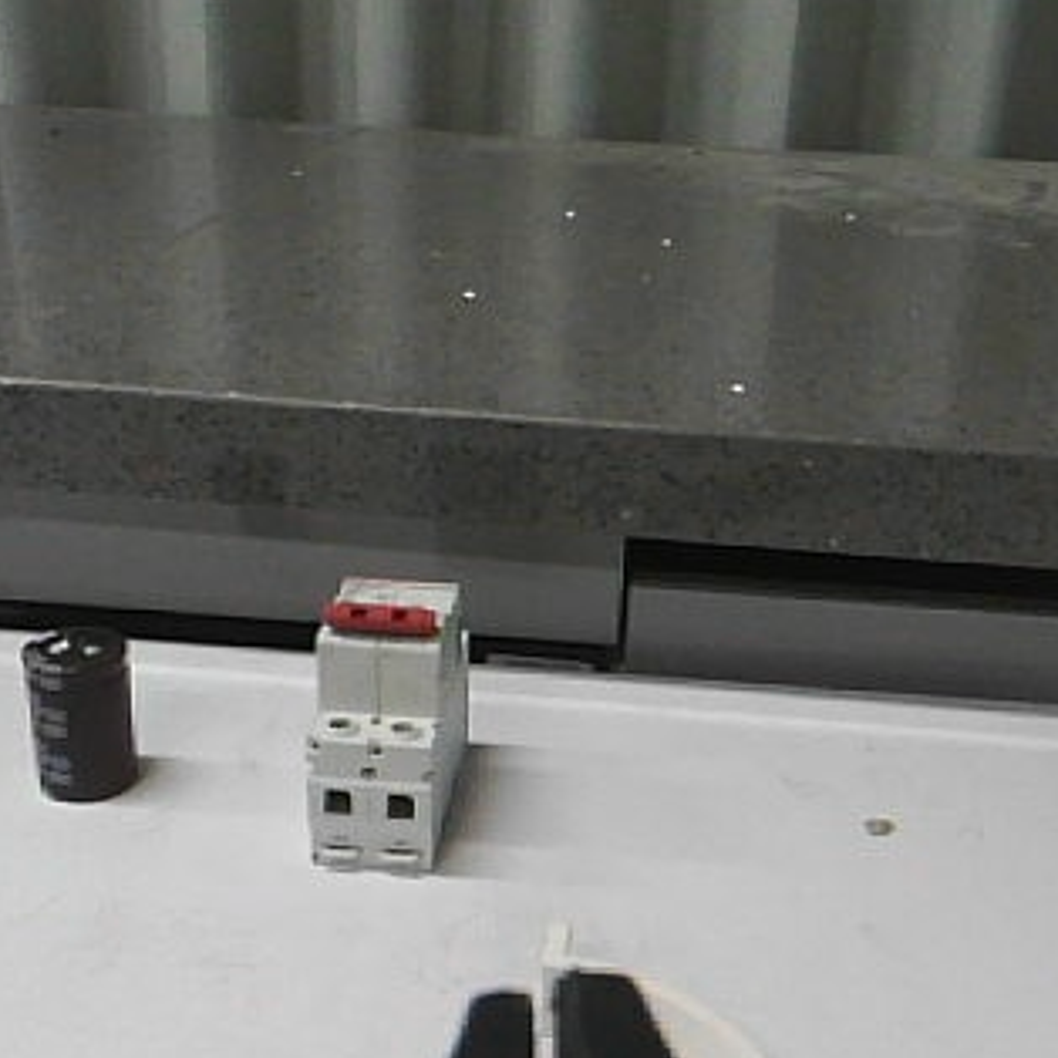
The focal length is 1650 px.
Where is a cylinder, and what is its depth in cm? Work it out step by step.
Position in the image: (75, 665)
Endpoints: (70, 628), (92, 798)
Span in pixels = sqrt((92 - 70)^2 + (798 - 628)^2) = 171 px
Actual span ≈ 5.3 cm
Depth = focal length * actual span / span in pixels = 1650 * 5.3 / 171 = 51.1 cm
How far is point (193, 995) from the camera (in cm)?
42.8
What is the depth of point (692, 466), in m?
0.556
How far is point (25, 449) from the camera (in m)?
0.579
